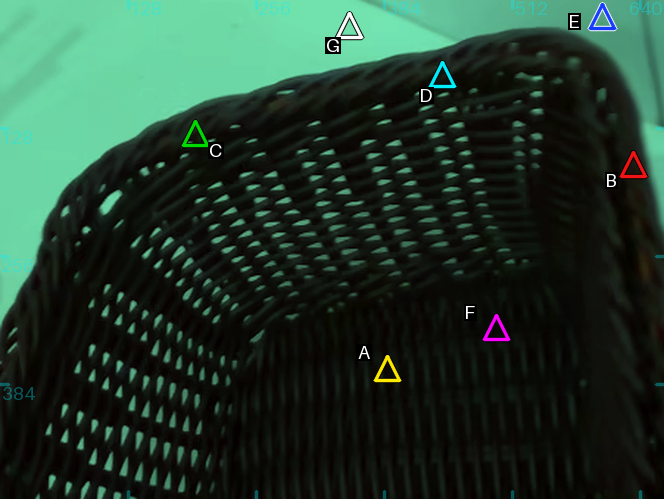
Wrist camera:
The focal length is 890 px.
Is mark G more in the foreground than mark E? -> no
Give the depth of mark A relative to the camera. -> 14.1 inches
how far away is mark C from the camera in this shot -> 12.6 inches
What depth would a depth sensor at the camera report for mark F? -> 13.9 inches
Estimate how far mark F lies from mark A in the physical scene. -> 1.9 inches
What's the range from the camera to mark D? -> 11.6 inches
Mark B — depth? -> 9.6 inches
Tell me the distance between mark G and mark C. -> 8.0 inches
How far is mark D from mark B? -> 3.0 inches
